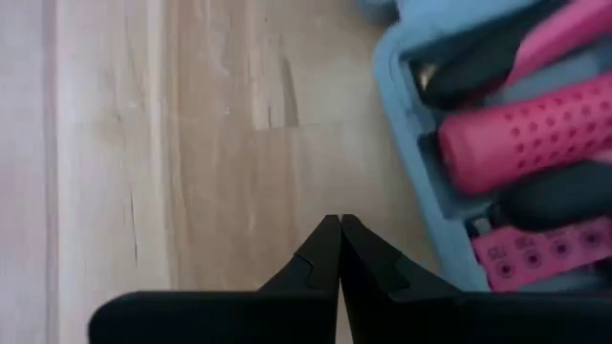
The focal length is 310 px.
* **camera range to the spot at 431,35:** 0.09 metres
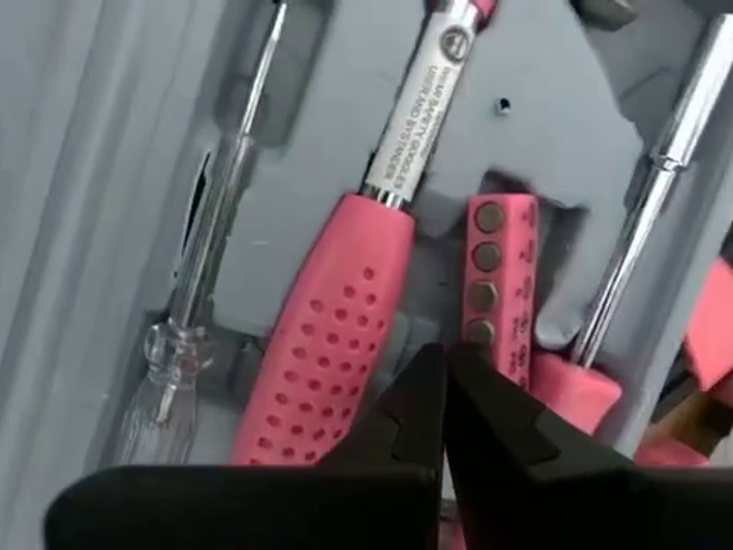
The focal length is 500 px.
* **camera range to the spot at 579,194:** 0.10 metres
